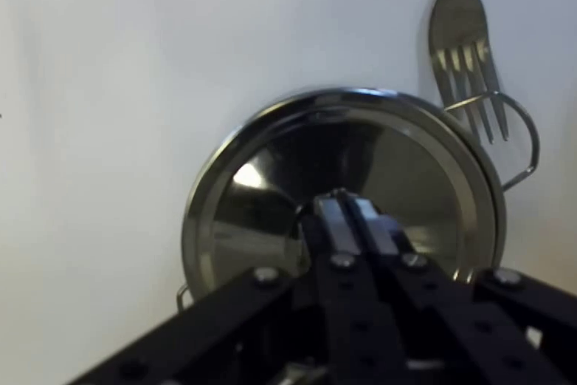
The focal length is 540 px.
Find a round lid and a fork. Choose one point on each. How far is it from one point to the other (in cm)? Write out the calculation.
Round lid: pixel (370, 142), depth ≈ 20.0 cm
Fork: pixel (458, 35), depth ≈ 21.6 cm
Difference in the image plane ≈ 5.8 cm
Depth difference = 21.6 − 20.0 = 1.6 cm
Straight-line distance = √(difference in the image plane² + depth difference²) = √(5.8² + 1.6²) = 6.0 cm
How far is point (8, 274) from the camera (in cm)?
24.7
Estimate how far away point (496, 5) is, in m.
0.217
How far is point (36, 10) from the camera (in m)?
0.220
